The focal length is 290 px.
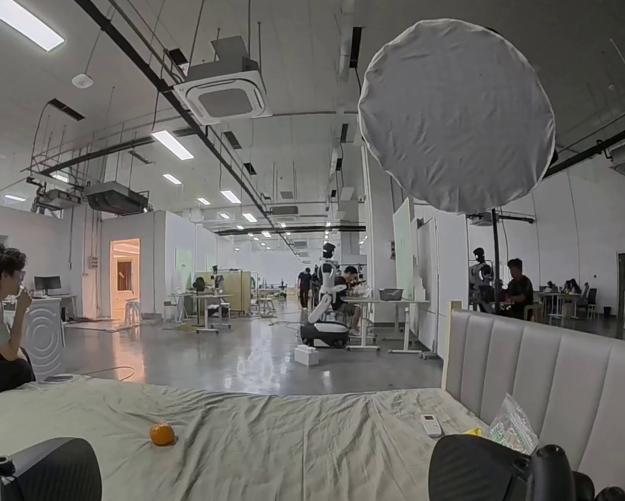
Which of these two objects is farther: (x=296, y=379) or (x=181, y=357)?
(x=181, y=357)

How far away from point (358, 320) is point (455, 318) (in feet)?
13.22

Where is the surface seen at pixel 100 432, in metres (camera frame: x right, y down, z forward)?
(-0.640, 0.542, 0.605)

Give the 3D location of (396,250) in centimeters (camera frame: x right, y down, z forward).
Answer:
(137.6, -3.1, 469.6)

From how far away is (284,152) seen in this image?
8121mm

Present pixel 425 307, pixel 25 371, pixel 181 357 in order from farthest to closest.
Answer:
pixel 425 307
pixel 181 357
pixel 25 371

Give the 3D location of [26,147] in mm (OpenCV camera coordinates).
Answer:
(-7338, -3250, 4960)

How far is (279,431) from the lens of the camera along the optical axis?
77.6cm

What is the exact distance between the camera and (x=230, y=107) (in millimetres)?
3487

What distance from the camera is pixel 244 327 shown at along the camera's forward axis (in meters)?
5.84

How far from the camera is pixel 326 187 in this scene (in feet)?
26.42

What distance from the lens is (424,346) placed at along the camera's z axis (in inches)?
153.85

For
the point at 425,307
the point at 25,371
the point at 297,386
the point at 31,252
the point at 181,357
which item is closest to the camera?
the point at 25,371

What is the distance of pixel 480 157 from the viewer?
106.0 centimetres

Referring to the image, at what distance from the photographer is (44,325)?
1904 millimetres

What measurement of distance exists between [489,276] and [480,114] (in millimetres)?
4082

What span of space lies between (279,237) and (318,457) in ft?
22.80

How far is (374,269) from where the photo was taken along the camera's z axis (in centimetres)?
584.9

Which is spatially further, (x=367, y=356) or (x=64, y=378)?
(x=367, y=356)

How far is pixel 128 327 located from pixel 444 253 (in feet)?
19.94

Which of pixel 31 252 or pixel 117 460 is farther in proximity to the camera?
pixel 31 252

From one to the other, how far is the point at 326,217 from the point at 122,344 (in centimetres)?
566.7

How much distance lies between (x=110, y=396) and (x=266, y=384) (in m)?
1.87
